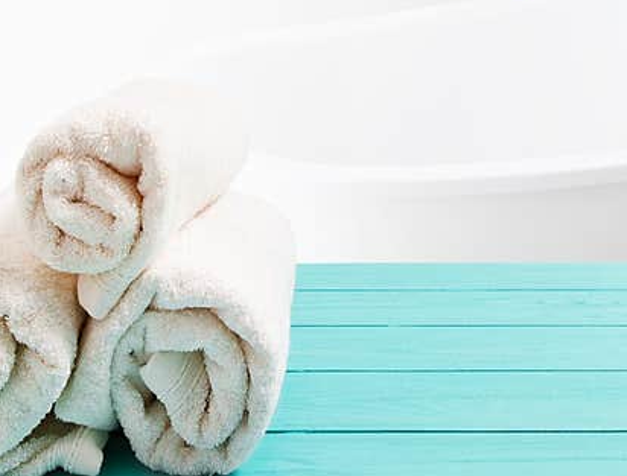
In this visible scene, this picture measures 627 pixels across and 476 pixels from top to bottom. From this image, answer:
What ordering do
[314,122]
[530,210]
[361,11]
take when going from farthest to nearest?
1. [361,11]
2. [314,122]
3. [530,210]

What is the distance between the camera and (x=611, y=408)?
0.77m

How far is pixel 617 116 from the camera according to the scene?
2.40 m

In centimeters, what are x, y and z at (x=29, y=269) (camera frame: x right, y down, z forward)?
(-15, 2, 74)

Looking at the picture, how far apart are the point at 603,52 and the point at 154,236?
1799 mm

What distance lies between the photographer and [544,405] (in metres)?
0.78

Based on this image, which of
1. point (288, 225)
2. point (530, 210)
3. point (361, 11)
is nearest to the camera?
point (288, 225)

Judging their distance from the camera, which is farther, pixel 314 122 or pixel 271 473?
pixel 314 122

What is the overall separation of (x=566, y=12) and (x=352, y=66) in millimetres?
421

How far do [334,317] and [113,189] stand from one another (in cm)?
28

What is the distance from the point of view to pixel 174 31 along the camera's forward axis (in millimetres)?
2971

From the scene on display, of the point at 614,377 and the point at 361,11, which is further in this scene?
the point at 361,11

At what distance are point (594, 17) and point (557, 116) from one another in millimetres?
190

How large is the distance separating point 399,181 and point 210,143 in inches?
29.4

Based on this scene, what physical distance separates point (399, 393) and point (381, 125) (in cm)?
151

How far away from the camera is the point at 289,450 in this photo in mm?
755

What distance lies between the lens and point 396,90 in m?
2.27

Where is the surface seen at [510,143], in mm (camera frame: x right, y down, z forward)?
(353, -169, 2389)

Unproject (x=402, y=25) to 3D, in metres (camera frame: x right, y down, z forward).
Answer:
(0.15, -0.36, 2.27)

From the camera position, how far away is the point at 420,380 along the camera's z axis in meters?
0.83

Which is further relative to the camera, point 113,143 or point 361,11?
point 361,11

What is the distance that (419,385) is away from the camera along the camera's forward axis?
2.69 feet

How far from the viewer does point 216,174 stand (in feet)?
2.72
